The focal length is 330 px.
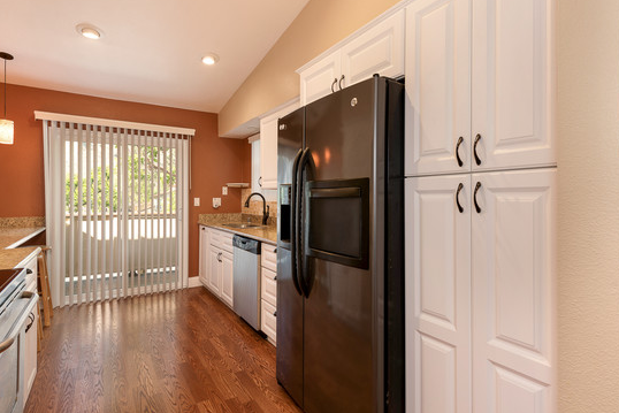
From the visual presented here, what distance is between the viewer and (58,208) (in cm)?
373

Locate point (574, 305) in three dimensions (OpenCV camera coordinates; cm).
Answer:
(74, 28, 93)

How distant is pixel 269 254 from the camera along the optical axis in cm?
279

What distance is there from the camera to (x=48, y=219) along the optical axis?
12.1 ft

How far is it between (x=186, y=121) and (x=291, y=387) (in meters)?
3.87

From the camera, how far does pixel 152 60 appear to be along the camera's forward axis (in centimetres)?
340

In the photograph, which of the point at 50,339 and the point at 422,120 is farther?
the point at 50,339

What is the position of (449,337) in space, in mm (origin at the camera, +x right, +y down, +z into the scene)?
(550, 519, 1294)

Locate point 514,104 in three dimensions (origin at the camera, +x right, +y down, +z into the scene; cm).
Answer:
(68, -34, 111)

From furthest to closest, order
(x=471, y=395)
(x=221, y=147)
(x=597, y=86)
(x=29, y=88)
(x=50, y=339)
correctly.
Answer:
(x=221, y=147)
(x=29, y=88)
(x=50, y=339)
(x=471, y=395)
(x=597, y=86)

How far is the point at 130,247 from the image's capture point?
4132mm

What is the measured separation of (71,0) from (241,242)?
2.41 metres

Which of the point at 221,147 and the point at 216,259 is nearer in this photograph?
the point at 216,259

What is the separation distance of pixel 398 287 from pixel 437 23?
3.69 ft

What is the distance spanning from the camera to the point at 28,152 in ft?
12.1

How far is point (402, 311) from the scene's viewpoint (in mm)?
1496

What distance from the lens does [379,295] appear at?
1411 mm

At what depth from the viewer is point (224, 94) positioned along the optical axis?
14.0 feet

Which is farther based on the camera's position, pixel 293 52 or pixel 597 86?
pixel 293 52

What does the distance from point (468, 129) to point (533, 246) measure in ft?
1.55

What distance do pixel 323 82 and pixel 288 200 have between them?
31.6 inches

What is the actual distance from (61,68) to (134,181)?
4.60 ft

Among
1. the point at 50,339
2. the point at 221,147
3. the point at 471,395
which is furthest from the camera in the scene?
the point at 221,147
